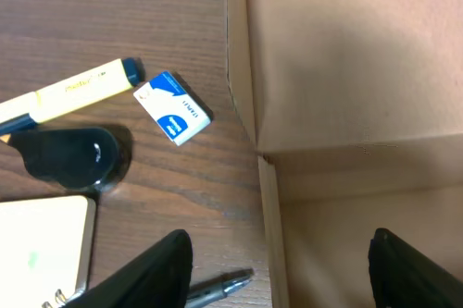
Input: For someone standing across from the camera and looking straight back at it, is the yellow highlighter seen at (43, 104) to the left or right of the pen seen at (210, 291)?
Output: Right
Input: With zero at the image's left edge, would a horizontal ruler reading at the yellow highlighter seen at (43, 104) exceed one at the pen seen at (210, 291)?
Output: No
